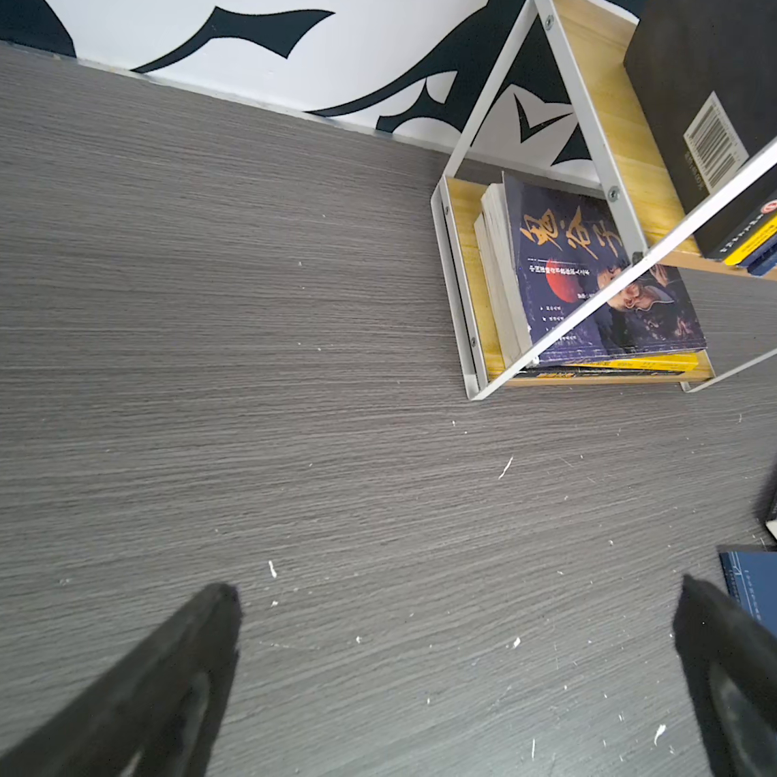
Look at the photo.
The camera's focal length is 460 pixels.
(1) Please estimate how far the cover at 572,255 lies ahead of the gripper tips along its pointing axis.
[A] 495 millimeters
[B] 324 millimeters
Solution: B
(2) Is the cover at 572,255 positioned to the left or right of the gripper in this frame?
[A] left
[B] right
Solution: B
